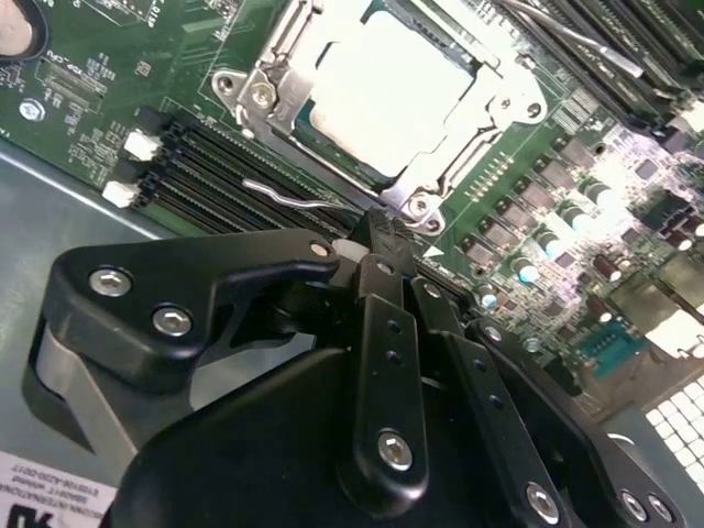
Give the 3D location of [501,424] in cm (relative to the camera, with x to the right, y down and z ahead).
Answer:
(2.7, 2.9, 7.7)

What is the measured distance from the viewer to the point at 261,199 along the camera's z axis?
6.68 inches

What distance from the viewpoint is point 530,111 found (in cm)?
15.7

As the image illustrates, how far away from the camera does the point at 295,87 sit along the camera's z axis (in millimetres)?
145

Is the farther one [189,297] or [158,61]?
[158,61]

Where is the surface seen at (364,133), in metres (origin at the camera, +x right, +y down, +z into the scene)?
(0.005, -0.045, 0.152)

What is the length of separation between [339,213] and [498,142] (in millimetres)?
66

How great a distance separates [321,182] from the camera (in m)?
0.17

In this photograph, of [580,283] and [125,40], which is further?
[580,283]

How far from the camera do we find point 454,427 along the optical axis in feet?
0.27

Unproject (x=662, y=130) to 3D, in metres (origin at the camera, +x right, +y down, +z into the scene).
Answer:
(0.106, -0.045, 0.146)

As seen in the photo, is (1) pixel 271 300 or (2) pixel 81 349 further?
(1) pixel 271 300

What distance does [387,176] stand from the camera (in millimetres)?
163

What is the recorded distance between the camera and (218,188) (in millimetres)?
168

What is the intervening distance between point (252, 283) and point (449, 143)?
0.317 feet

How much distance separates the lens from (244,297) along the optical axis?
3.67 inches

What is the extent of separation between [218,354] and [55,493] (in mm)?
44

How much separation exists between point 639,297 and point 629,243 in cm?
2.4

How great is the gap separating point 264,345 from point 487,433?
2.20 inches

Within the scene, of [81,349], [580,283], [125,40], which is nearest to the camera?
[81,349]

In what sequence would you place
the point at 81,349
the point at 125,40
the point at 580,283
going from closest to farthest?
the point at 81,349
the point at 125,40
the point at 580,283

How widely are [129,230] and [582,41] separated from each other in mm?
175

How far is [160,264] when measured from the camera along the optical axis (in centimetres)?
8.0
